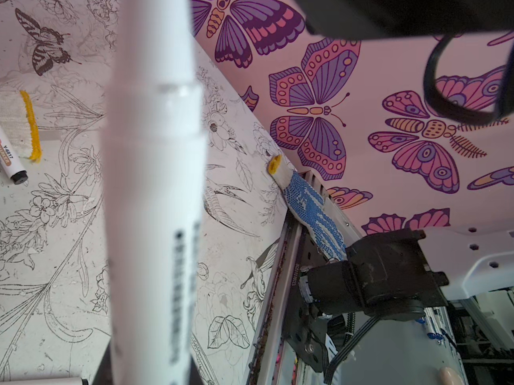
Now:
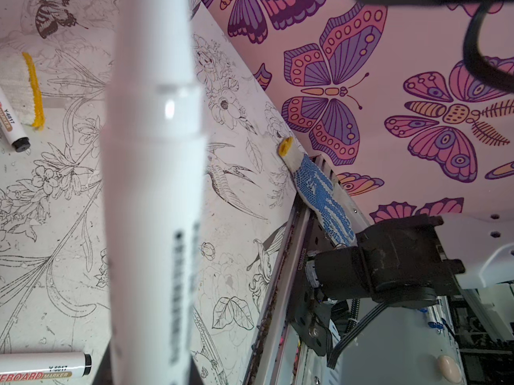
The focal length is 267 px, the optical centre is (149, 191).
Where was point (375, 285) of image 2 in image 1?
[365, 299]
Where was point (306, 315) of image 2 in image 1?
[301, 331]
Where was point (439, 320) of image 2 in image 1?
[438, 330]
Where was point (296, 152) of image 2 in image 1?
[285, 169]
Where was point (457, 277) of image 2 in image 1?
[442, 289]
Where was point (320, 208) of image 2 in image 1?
[311, 223]
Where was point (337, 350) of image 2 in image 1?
[333, 364]
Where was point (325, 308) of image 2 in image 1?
[321, 323]
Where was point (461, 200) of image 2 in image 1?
[447, 210]
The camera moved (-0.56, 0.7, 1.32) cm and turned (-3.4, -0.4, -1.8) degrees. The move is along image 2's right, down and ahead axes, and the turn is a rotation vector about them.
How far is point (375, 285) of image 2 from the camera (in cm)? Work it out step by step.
Same point in image 1: (365, 299)
Lens distortion: small, but non-square pixels can throw off triangulation
Depth by eye ≈ 31.4 cm
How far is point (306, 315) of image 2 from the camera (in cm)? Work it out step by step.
Same point in image 1: (301, 331)
Lens distortion: small, but non-square pixels can throw off triangulation
Depth by eye ≈ 34.7 cm
